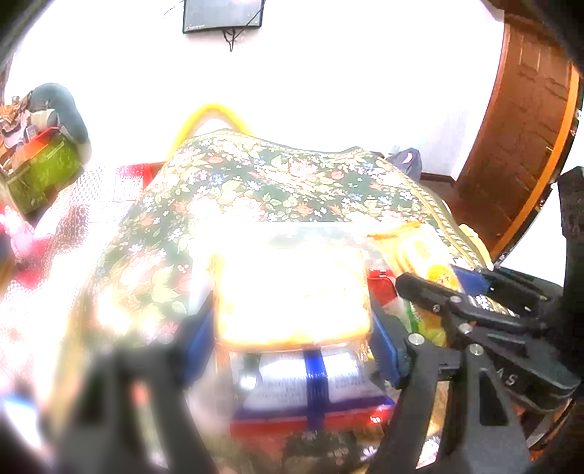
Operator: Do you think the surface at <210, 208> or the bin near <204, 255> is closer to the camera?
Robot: The bin near <204, 255>
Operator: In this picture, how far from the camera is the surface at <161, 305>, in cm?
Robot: Approximately 19.5 centimeters
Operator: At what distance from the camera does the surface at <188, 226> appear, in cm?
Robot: Approximately 27.8 centimeters
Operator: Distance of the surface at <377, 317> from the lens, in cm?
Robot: Approximately 8.8 centimeters
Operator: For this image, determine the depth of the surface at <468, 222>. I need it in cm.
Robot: Approximately 158.6 centimeters
